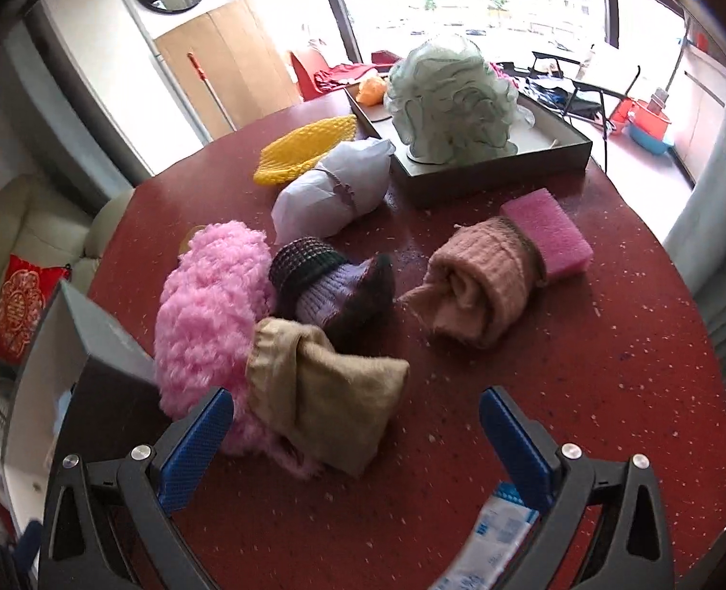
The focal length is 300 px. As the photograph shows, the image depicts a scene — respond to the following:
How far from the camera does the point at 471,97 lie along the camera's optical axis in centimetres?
17.2

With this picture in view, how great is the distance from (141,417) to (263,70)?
172.3 cm

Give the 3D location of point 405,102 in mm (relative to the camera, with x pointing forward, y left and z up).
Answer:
(198, -35, 154)

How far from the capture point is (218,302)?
15.1 cm

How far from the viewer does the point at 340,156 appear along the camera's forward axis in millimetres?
215

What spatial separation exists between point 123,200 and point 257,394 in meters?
0.85

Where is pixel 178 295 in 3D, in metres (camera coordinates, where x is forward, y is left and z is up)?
(0.149, 0.108, 0.001)

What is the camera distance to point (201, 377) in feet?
0.43

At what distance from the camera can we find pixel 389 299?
17.1 centimetres

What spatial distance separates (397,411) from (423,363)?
32 mm

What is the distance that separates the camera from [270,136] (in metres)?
0.39

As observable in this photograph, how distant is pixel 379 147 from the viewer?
0.21 m

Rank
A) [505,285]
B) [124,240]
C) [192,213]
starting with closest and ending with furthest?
1. [505,285]
2. [192,213]
3. [124,240]

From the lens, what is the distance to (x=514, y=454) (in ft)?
0.24

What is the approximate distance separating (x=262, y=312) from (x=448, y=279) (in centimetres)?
11.1

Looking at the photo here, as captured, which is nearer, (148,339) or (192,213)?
(148,339)

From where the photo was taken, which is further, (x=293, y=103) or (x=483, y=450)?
(x=293, y=103)

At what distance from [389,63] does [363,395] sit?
205.5 centimetres

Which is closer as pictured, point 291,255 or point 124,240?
point 291,255

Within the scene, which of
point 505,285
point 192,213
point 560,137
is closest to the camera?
point 505,285

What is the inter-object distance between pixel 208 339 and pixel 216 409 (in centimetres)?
6.0

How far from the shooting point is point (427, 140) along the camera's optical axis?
8.31 inches

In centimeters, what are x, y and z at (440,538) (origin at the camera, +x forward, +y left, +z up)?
(11.3, -4.3, -12.8)
